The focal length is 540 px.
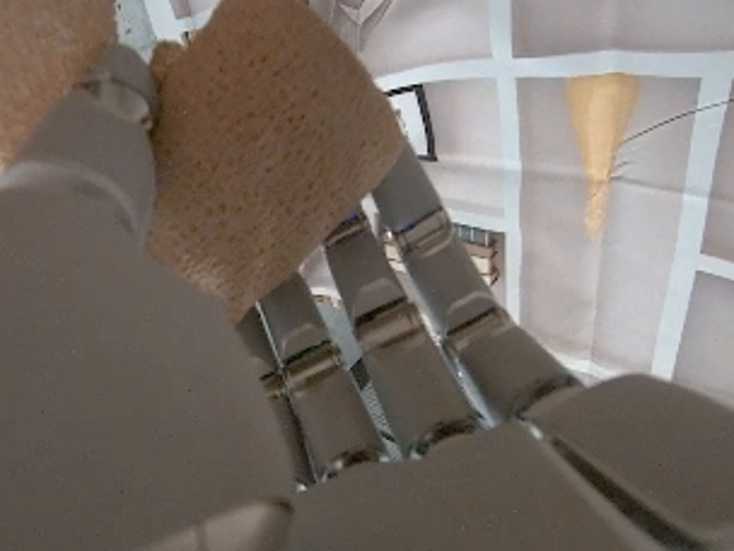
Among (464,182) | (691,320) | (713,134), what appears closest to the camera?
(713,134)

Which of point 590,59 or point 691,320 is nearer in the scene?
point 590,59

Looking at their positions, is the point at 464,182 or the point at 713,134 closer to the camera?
the point at 713,134

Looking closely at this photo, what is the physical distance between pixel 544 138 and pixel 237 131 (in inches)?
19.00

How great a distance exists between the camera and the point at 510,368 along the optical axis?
10.6cm

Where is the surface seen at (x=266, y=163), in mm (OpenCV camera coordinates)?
(-23, -23, 122)

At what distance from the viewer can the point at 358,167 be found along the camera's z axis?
0.130 metres

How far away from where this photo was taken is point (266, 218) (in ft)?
0.409

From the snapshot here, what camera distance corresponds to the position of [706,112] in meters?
0.470

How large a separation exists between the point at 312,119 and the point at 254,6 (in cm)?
2.5

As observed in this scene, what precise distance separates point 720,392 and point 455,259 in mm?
559

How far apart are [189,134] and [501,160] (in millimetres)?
515

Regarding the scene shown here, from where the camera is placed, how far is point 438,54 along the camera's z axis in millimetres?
555

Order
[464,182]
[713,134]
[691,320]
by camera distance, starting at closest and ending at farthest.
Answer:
[713,134], [691,320], [464,182]

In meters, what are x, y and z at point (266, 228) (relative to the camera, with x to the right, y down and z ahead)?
(-0.024, -0.010, 0.125)

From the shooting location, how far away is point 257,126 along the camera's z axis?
0.394 ft

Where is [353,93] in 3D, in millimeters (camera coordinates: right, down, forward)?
(-4, -37, 126)

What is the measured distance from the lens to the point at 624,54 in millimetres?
478

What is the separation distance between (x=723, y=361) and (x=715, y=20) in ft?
0.918

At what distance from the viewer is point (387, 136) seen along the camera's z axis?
13.0cm

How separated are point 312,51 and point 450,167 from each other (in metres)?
0.532

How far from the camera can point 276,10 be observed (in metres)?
0.121
